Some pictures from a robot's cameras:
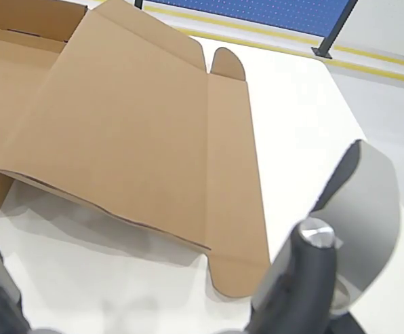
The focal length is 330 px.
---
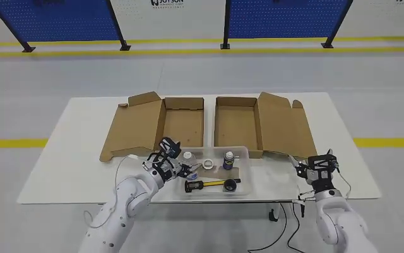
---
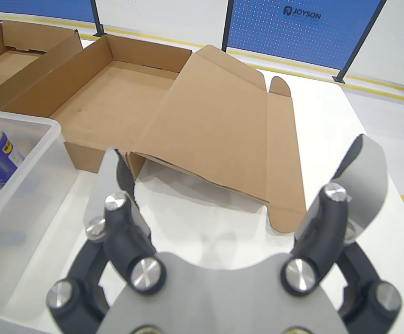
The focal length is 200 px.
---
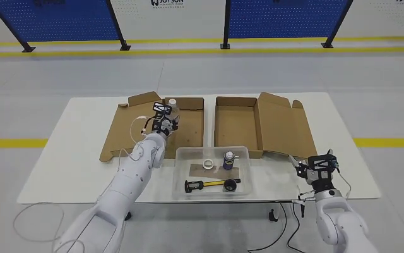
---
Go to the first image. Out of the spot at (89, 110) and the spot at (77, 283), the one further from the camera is the spot at (89, 110).
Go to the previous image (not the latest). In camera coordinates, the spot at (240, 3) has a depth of 179.0 cm.
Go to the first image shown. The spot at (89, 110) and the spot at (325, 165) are 30.8 cm apart.
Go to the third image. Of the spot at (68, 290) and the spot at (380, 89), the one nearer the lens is the spot at (68, 290).
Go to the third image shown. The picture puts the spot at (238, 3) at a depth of 179.2 cm.
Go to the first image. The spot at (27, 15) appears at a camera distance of 43.8 cm.
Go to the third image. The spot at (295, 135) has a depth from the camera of 39.3 cm.
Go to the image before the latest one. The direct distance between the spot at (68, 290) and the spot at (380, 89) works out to 306.0 cm.
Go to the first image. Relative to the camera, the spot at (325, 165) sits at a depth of 45.1 cm.
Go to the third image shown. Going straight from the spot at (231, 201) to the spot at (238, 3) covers 227.6 cm.
